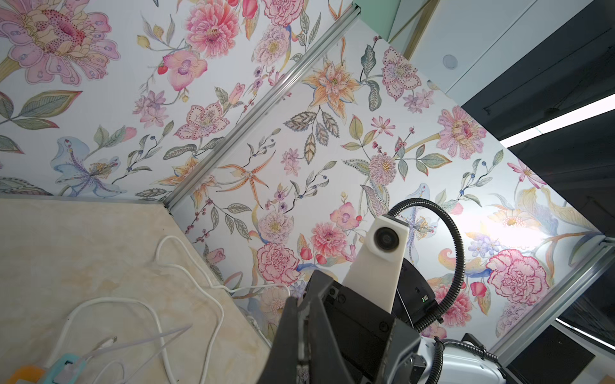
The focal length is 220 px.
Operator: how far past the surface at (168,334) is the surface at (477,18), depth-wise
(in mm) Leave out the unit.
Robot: 1149
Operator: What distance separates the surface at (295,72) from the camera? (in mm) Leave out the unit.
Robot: 791
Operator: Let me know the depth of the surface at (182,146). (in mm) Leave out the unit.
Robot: 665
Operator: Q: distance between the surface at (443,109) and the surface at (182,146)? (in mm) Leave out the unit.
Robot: 859
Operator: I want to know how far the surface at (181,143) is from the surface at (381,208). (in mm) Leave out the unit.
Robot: 661
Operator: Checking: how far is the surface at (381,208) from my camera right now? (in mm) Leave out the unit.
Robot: 723
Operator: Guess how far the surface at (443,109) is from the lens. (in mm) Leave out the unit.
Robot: 730
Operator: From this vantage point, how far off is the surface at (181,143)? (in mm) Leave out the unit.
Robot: 653
